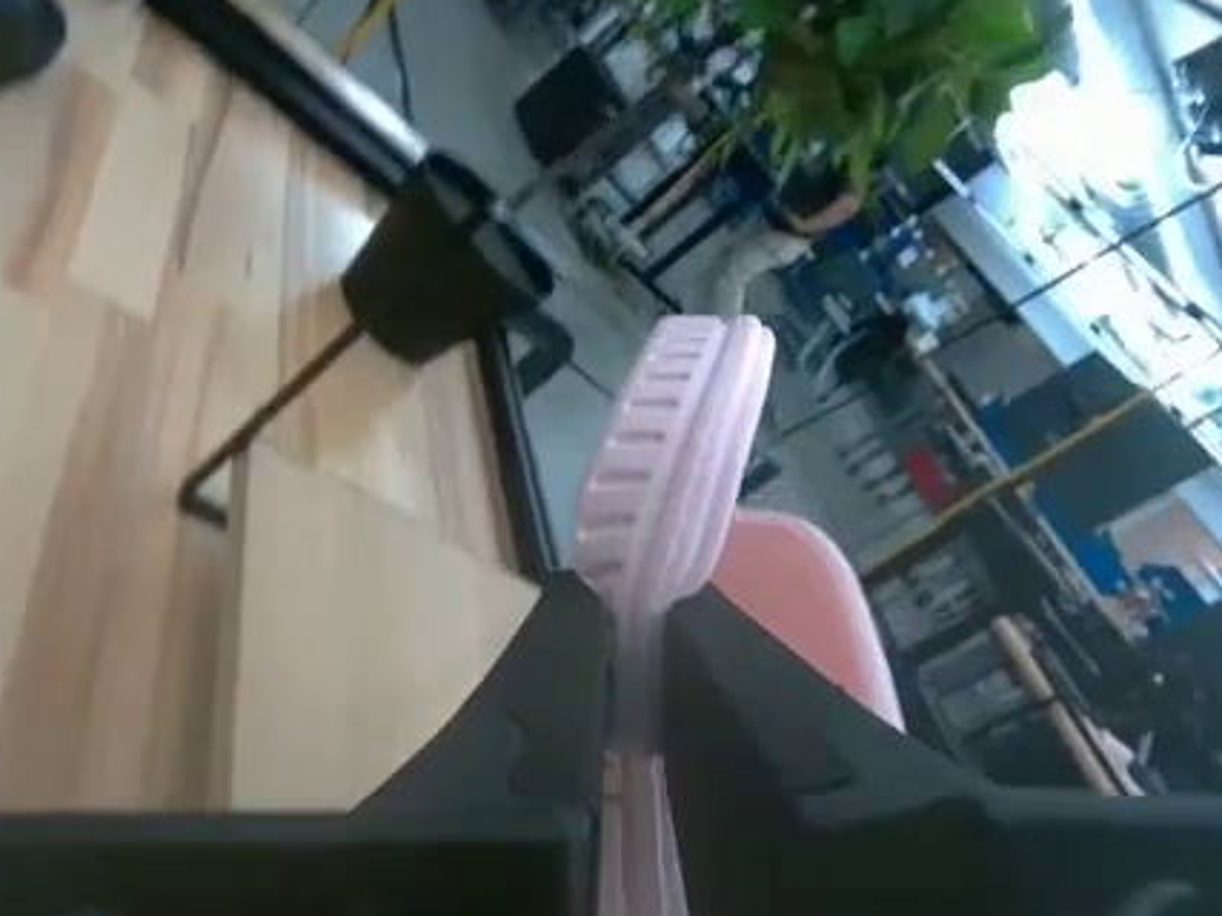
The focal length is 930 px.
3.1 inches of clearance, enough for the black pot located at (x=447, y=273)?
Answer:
Nope
